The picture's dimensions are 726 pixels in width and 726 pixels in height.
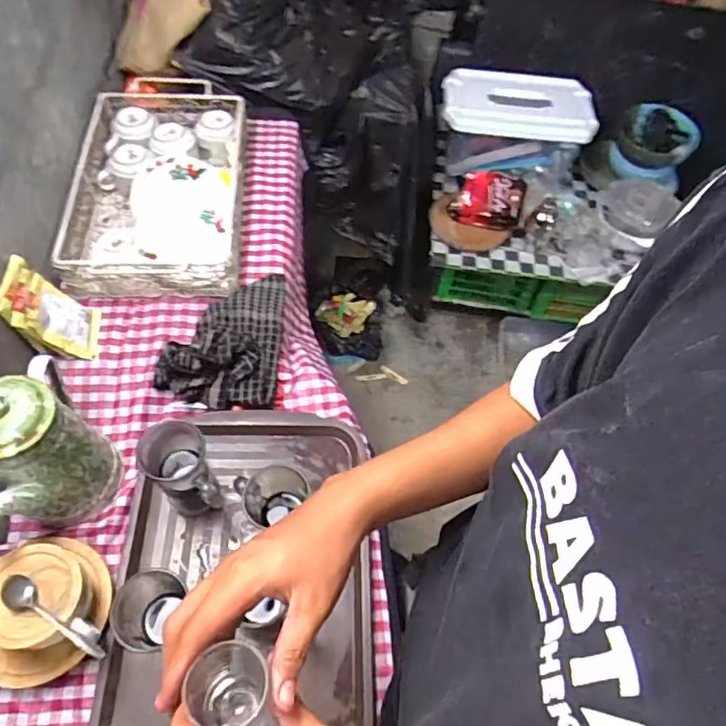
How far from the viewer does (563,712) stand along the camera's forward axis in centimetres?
25.3

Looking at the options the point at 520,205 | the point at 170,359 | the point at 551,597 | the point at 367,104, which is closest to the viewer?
the point at 551,597

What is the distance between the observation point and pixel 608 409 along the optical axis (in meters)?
0.278

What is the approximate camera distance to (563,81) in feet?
5.282

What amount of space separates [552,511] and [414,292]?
4.800ft

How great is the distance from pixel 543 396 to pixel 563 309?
1.382 metres

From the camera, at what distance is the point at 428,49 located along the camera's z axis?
1.639m

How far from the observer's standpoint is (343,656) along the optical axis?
0.664 meters

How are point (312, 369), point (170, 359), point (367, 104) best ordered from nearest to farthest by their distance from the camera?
point (170, 359)
point (312, 369)
point (367, 104)

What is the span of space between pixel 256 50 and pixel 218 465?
2.605ft

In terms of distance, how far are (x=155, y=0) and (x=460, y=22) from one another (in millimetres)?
902

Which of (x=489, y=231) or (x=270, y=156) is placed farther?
(x=489, y=231)

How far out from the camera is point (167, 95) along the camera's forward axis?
1.018 m

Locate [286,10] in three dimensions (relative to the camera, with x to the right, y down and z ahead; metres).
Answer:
(-0.155, -0.717, 1.125)

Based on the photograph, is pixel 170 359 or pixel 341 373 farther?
pixel 341 373

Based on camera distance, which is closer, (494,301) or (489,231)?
(489,231)

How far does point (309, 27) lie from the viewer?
3.853 ft

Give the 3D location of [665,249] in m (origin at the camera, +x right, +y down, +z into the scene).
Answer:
(0.157, -0.059, 0.287)

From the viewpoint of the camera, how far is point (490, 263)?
4.853 feet

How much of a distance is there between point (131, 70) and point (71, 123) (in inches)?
11.91

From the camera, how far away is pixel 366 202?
1359 millimetres

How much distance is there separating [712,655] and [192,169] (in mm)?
904

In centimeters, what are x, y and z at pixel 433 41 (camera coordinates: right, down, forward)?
(21.0, -95.2, 163.7)
